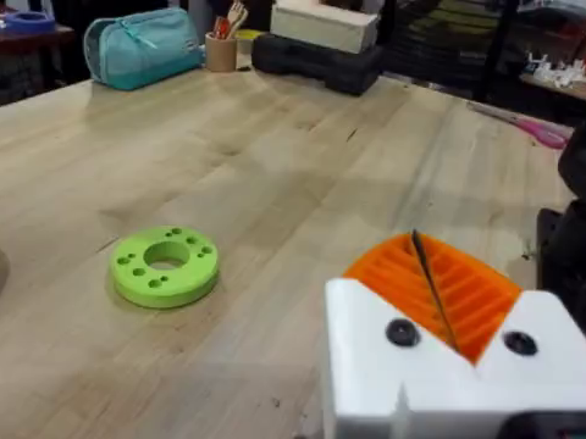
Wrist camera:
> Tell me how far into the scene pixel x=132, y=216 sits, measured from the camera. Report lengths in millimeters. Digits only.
442
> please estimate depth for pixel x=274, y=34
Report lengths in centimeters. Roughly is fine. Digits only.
85
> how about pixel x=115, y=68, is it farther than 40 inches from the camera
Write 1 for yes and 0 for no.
0
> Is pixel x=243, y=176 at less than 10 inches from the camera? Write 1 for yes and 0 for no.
0
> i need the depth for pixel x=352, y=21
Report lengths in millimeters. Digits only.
811
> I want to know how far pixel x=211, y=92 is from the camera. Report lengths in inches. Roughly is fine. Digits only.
29
